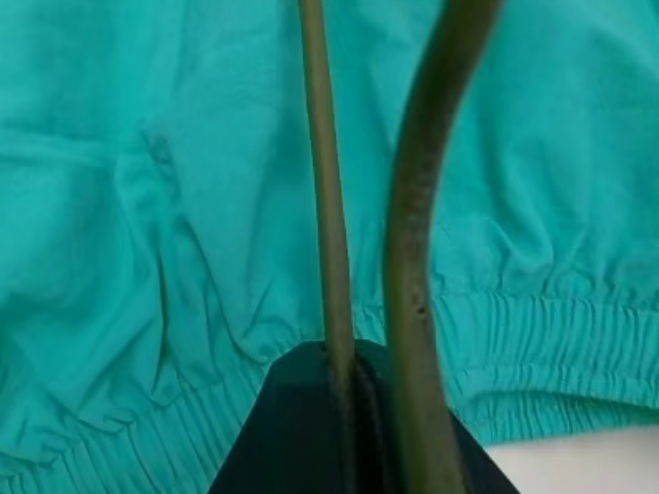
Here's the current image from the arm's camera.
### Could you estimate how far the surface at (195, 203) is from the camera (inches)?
4.3 inches

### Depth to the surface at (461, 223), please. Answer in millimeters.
129 millimeters

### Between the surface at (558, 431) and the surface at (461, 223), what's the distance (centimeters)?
4.9 centimeters

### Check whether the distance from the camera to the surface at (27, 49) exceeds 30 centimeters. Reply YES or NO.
NO

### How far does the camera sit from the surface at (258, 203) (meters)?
0.113 meters

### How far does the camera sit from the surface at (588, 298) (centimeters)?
13.5 centimeters

